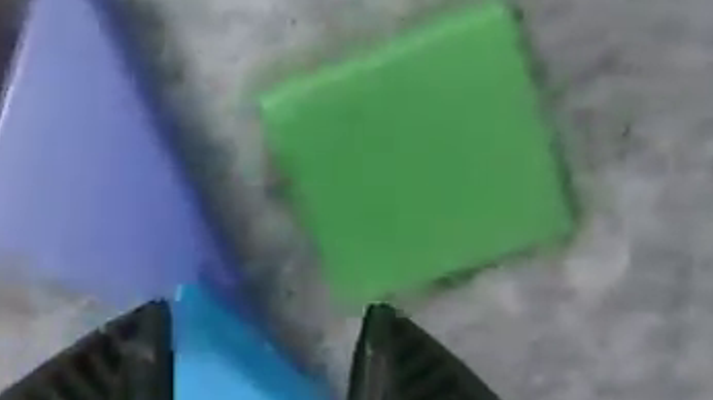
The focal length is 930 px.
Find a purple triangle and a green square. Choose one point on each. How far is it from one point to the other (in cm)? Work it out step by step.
Purple triangle: pixel (87, 155), depth ≈ 13.1 cm
Green square: pixel (421, 155), depth ≈ 13.3 cm
Difference across the image ≈ 4.7 cm
Depth difference = 13.3 - 13.1 = 0.2 cm
Straight-line distance = sqrt(difference across the image^2 + depth difference^2) = sqrt(4.7^2 + 0.2^2) = 4.7 cm
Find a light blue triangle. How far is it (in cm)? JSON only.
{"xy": [240, 384], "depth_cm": 13.7}
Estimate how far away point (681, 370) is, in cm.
15.2
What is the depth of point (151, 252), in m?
0.14
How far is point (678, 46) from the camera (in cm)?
13.0
